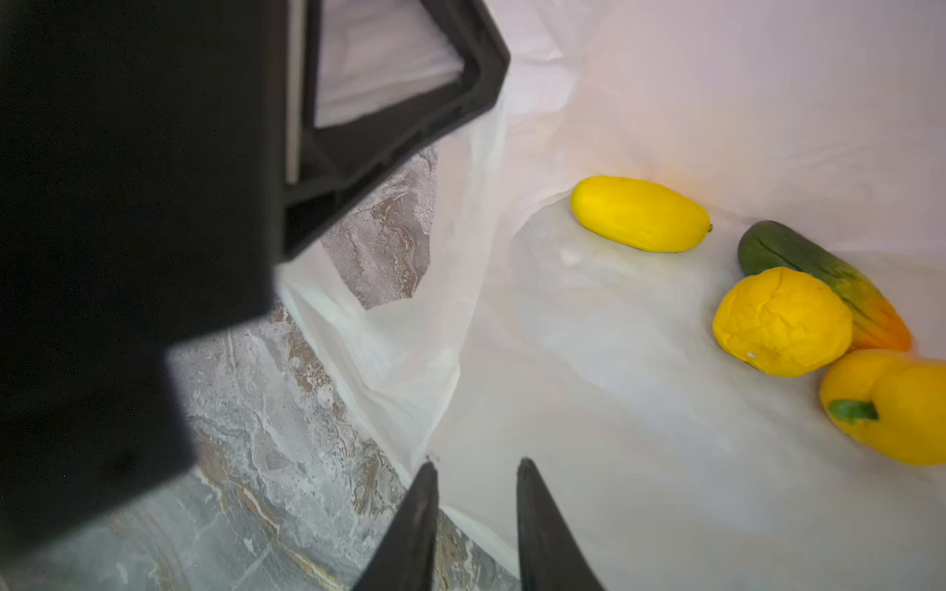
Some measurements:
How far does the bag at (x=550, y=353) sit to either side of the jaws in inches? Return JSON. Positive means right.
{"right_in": 2.5}
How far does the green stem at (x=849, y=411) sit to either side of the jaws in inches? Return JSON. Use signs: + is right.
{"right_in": 9.8}
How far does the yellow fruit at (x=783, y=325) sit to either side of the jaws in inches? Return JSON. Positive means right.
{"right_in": 8.1}
